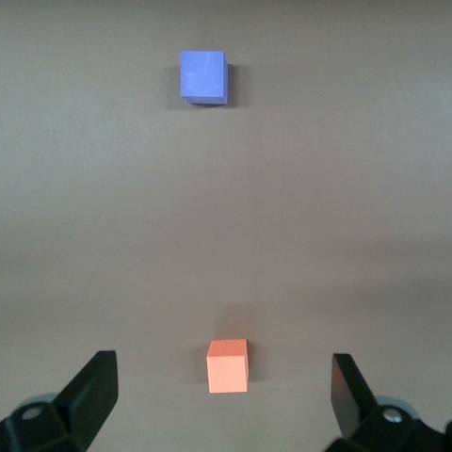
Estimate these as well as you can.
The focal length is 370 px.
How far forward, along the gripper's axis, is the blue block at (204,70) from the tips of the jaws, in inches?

14.1 in.

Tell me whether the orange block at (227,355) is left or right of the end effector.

Left.

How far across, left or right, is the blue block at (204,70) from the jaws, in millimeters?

50 mm to the left.

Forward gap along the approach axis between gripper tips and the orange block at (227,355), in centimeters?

39.9 cm.

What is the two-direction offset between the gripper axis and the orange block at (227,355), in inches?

1.0 in to the left, 7.6 in down.

